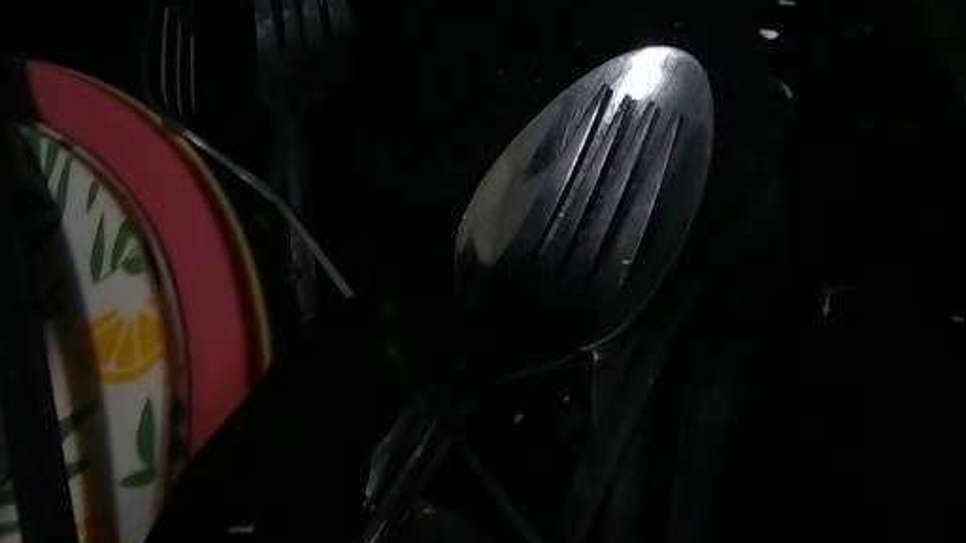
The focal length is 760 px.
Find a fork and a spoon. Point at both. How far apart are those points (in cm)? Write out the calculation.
Fork: pixel (302, 12), depth: about 20.1 cm
Spoon: pixel (576, 225), depth: about 15.6 cm
Offset in the image plane: about 9.1 cm
Depth offset = 20.1 - 15.6 = 4.5 cm
Straight-line distance = sqrt(offset in the image plane^2 + depth offset^2) = sqrt(9.1^2 + 4.5^2) = 10.2 cm
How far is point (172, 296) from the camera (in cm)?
11.5
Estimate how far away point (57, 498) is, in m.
0.12
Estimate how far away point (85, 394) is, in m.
0.12
